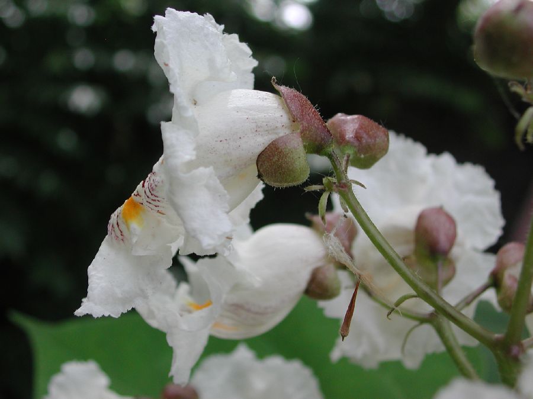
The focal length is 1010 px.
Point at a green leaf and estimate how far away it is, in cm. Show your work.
Pixel: (289, 340)
Edges: (33, 343), (488, 372)
Apparent span = sqrt((488 - 33)^2 + (372 - 343)^2) = 456 px
Real span: about 12.4 cm
Depth = focal length * real span / apparent span = 1010 * 12.4 / 456 = 27.5 cm
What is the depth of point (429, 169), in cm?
22.4
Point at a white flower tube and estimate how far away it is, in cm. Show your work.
Pixel: (189, 165)
Edges: (118, 314), (238, 42)
Apparent span = sqrt((238 - 118)^2 + (314 - 42)^2) = 297 px
Real span: about 4.7 cm
Depth = focal length * real span / apparent span = 1010 * 4.7 / 297 = 16.0 cm
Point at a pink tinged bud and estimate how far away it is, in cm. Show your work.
Pixel: (306, 120)
Edges: (275, 77), (326, 151)
Apparent span = sqrt((326 - 275)^2 + (151 - 77)^2) = 90 px
Real span: about 1.5 cm
Depth = focal length * real span / apparent span = 1010 * 1.5 / 90 = 16.8 cm
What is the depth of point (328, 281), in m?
0.198
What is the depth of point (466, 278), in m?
0.214
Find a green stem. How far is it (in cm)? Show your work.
Pixel: (399, 261)
Edges: (328, 155), (490, 347)
Apparent span = sqrt((490 - 328)^2 + (347 - 155)^2) = 251 px
Real span: about 3.9 cm
Depth = focal length * real span / apparent span = 1010 * 3.9 / 251 = 15.7 cm
